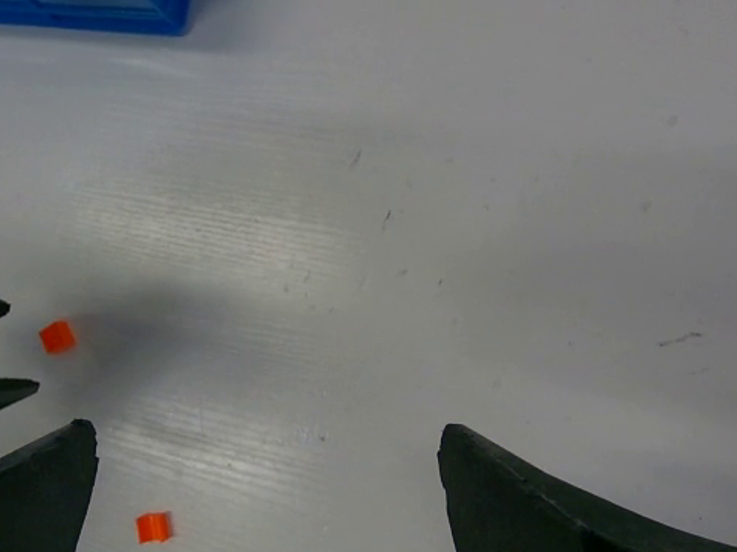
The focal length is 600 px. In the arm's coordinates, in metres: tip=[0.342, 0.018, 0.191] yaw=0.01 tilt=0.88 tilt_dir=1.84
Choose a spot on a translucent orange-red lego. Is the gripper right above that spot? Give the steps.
Translucent orange-red lego: pixel (154, 528)
Going straight down, the gripper lands at: (380, 383)
Error right in the picture ≈ -0.134 m
Error up in the picture ≈ -0.090 m
Picture right, in the arm's axes = (cos(yaw), sin(yaw)) = (cos(0.01), sin(0.01)) = (1.000, 0.010)
Picture up, in the arm's axes = (-sin(yaw), cos(yaw)) = (-0.010, 1.000)
Move = error right · picture right + error up · picture up = -0.134 · (1.000, 0.010) + (-0.090) · (-0.010, 1.000) = (-0.133, -0.091) m
New position = tip + move = (0.342, 0.018) + (-0.133, -0.091) = (0.209, -0.073) m
Length of the move = √((-0.133)² + (-0.091)²) = 0.161 m
Lined up (within 0.02 m)? 0.161 ≥ 0.02, so no
